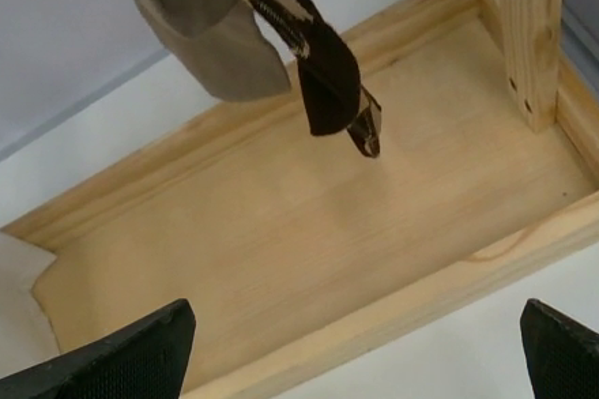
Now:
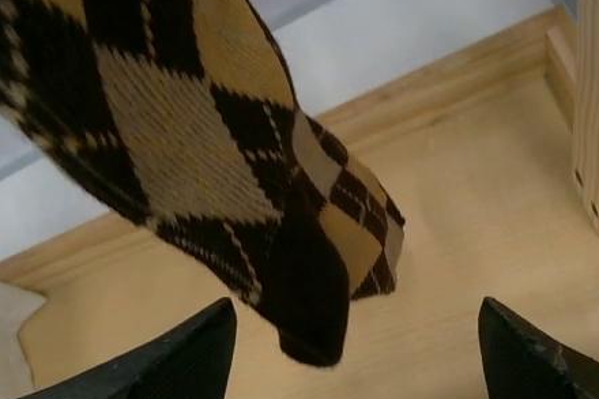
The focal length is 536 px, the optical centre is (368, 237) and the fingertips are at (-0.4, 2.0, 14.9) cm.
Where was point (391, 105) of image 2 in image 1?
[357, 45]
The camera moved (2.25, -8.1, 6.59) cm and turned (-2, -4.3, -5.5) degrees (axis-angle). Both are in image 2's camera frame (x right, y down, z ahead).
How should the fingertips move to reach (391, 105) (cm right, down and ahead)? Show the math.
In image 1: (357, 45)
Lens distortion: small
Without the rotation = (357, 45) rotated by (2, 4.3, 5.5) degrees = (417, 25)
Shift in y = 25 - 105 = -80 px
Pixels from centre = 25 - 237 = -212 px
Depth = (focal length × move down - pixels from centre × move ahead) / shift = (536 × (-8.1) - (-212) × 6.59) / (-80) = (-4341.6 - (-1397.08)) / (-80) = -2944.52 / (-80) = 36.8 cm
Right of the camera = (x - centre x) × depth / focal length = (391 - 368) × 36.8 / 536 = 1.6 cm
Down from the camera = (y - centre y) × depth / focal length = (105 - 237) × 36.8 / 536 = -9.1 cm
From the fingertips = (right, down, depth) - fingertips = (1.6, -9.1, 36.8) - (-0.4, 2.0, 14.9) = (2.0, -11.1, 21.9) cm
Between the fingers? no
